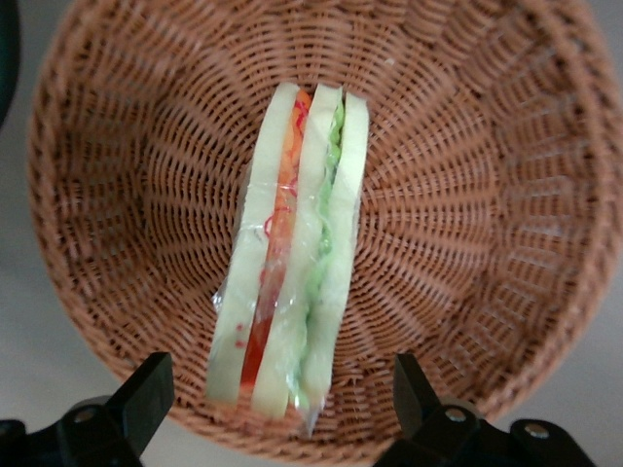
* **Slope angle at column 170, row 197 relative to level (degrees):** 5 deg
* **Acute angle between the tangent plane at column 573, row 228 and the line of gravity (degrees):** 35 deg
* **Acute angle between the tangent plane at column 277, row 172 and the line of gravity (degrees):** 52 deg
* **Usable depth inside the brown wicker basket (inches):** 1.7 inches
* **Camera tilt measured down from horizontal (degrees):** 73 deg
